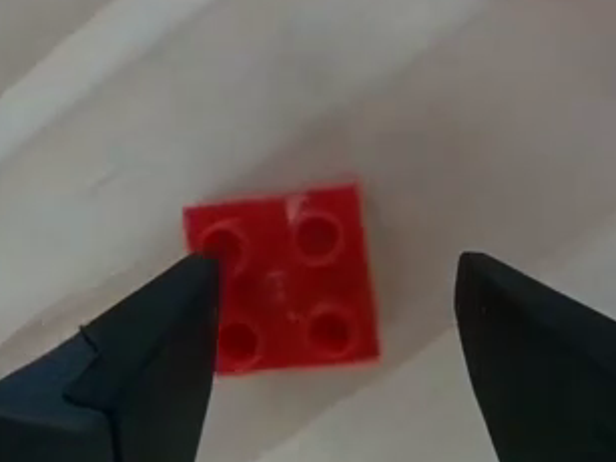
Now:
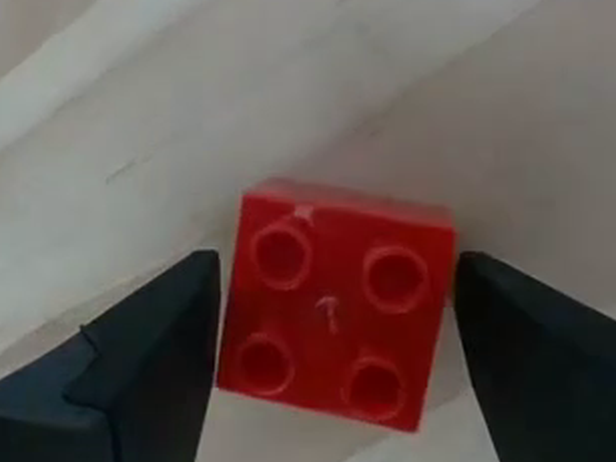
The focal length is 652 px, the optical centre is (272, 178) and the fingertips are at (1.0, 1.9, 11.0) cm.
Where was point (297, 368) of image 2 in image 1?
[265, 337]
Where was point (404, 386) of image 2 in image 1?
[352, 323]
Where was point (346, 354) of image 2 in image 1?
[298, 313]
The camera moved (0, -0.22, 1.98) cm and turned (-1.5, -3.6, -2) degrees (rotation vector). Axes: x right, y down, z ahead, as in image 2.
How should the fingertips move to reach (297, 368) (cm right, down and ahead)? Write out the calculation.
In image 1: (265, 337)
Lens distortion: small
Without the rotation = (265, 337) rotated by (1.5, 3.6, 2) degrees = (301, 320)
Shift in y = 320 − 368 = -48 px
Pixels from centre = 320 − 178 = 142 px
Depth = (focal length × move down − pixels from centre × move ahead) / shift = (652 × (-0.22) − 142 × 1.98) / (-48) = (-143.44 − 281.16) / (-48) = -424.6 / (-48) = 8.8 cm
Right of the camera = (x − centre x) × depth / focal length = (297 − 272) × 8.8 / 652 = 0.3 cm
Down from the camera = (y − centre y) × depth / focal length = (368 − 178) × 8.8 / 652 = 2.6 cm
Offset = (right, down, depth) − fingertips = (0.3, 2.6, 8.8) − (1.0, 1.9, 11.0) = (-0.7, 0.7, -2.2) cm
Would closing now pinch that exact spot? yes
